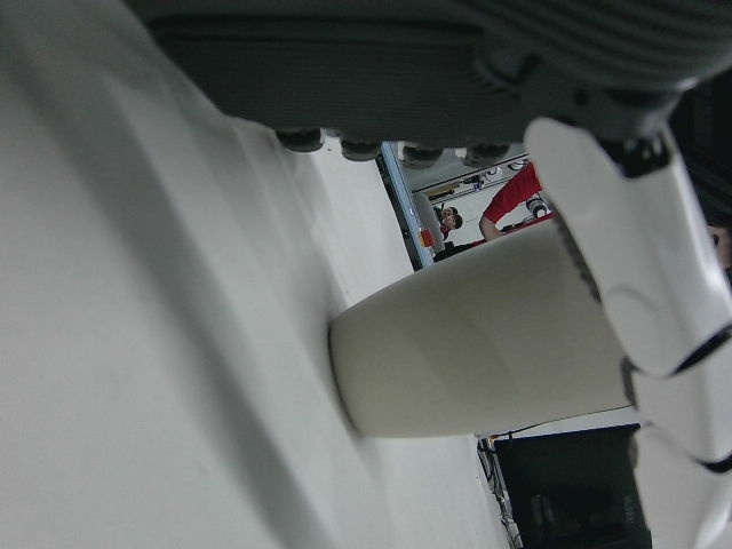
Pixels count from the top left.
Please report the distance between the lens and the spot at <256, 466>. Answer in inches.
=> 4.9 in
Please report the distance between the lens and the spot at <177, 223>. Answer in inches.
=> 4.8 in
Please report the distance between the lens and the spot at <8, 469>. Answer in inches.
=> 2.5 in
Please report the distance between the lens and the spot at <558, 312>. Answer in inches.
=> 7.0 in
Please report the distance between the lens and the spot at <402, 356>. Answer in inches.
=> 7.7 in
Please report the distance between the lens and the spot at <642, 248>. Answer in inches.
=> 3.0 in
